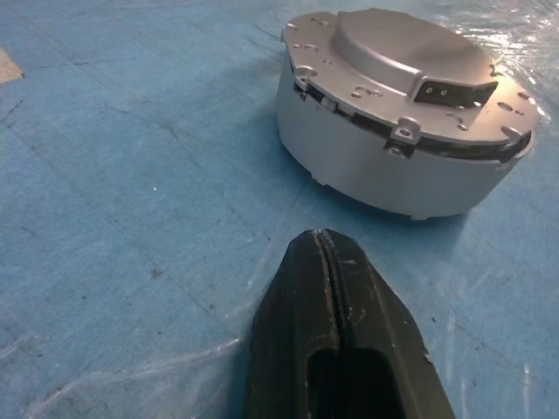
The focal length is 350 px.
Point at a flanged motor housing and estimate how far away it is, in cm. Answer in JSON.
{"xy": [403, 117], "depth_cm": 9.4}
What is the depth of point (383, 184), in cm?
10.4
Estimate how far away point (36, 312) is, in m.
0.079
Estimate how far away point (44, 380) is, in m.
0.071
